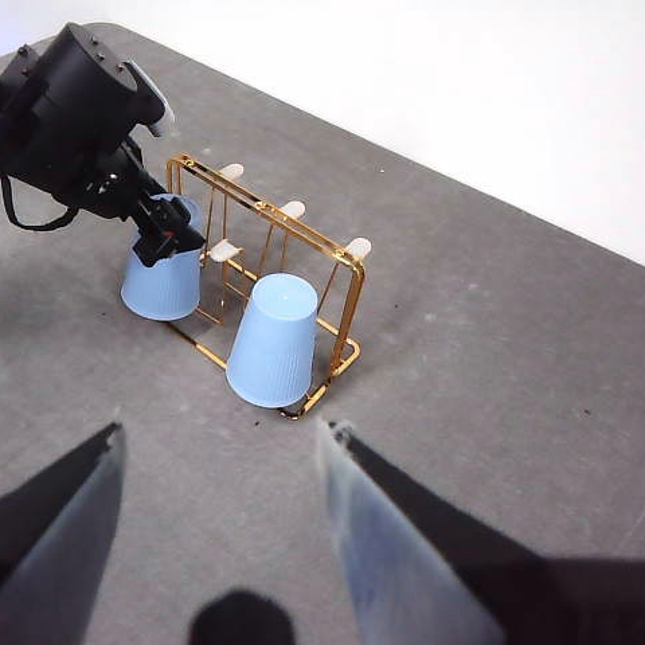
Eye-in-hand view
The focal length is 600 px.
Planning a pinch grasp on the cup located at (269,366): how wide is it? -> 2.7 inches.
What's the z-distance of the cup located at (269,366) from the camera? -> 20.7 inches.
